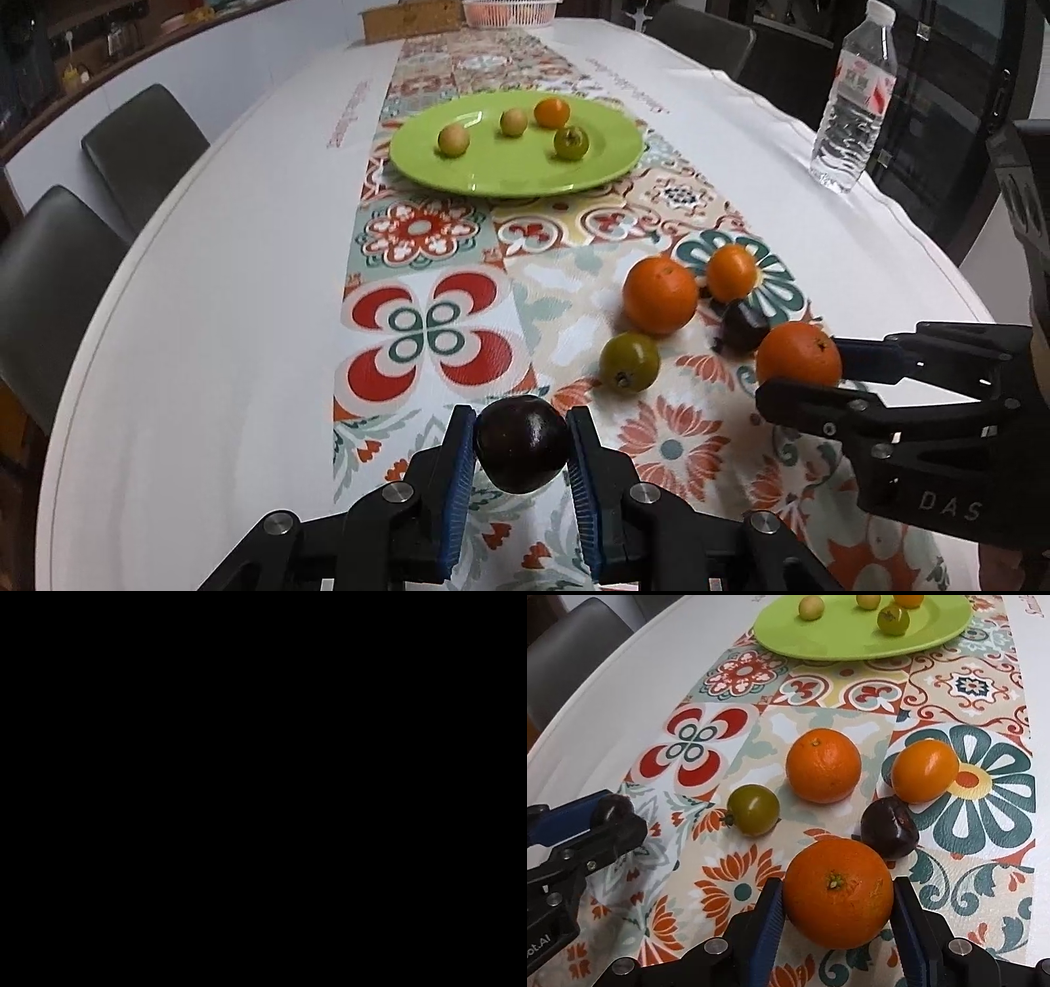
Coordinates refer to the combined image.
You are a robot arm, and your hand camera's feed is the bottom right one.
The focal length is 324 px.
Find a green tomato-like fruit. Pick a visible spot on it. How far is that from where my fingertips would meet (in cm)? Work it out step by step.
Where the fingertips would meet: pixel (840, 887), depth ≈ 12.9 cm
Green tomato-like fruit: pixel (753, 808), depth ≈ 15.6 cm
Forward = object depth − fingertip depth = 15.6 − 12.9 = 2.7 cm
Right of the fingertips ≈ -4.3 cm
Down from the fingertips ≈ -3.1 cm
Distance = √(forward² + right² + down²) = √(2.7² + (-4.3)² + (-3.1)²) = 5.9 cm
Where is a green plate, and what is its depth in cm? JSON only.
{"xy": [948, 618], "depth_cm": 25.0}
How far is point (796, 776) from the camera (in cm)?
16.0
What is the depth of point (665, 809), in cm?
19.3
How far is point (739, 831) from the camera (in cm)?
17.5
